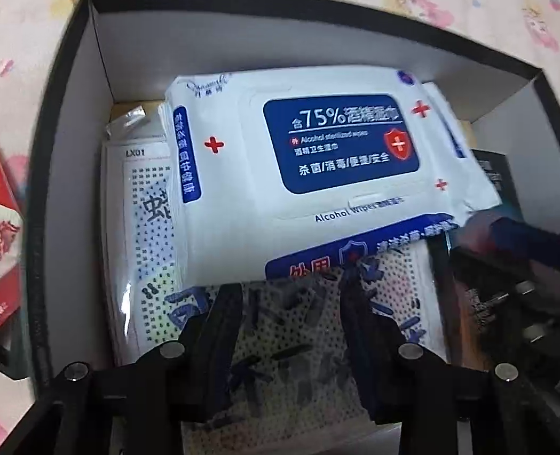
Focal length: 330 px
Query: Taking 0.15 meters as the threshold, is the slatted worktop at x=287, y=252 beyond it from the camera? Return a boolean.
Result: Can't see any slatted worktop.
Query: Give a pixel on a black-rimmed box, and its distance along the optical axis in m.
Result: x=65, y=125, 0.09 meters
